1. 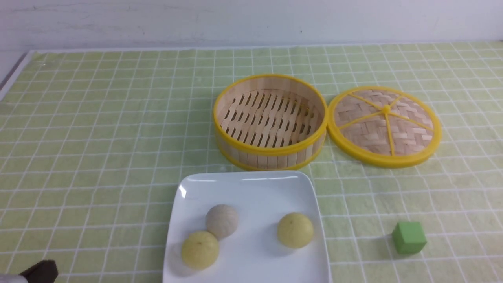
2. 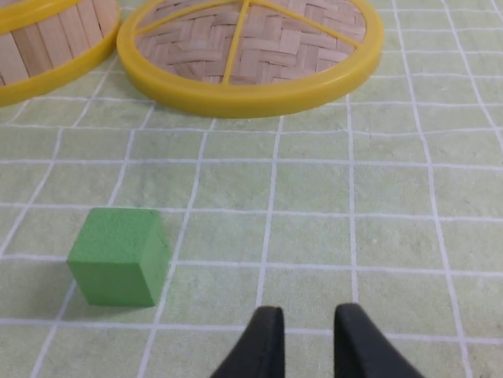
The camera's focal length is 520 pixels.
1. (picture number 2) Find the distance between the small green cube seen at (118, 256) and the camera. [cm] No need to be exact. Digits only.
24
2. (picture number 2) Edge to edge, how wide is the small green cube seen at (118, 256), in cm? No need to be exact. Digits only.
5
